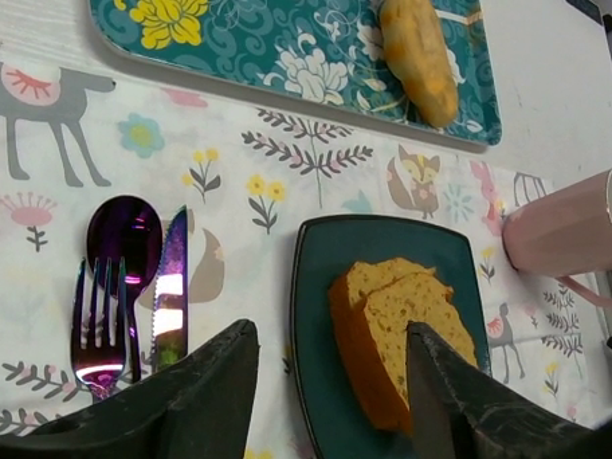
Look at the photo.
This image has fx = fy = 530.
**Which is the shorter reach from the fingertips, the dark teal square plate located at <361, 456> or the pink mug located at <591, 227>?
(1) the dark teal square plate
(2) the pink mug**
1

**The teal floral tray located at <262, 16> left of the gripper?
(1) Yes
(2) No**
1

**How far into the scene is the teal floral tray located at <262, 16>, counting from the camera?
(1) 377 millimetres
(2) 788 millimetres**
1

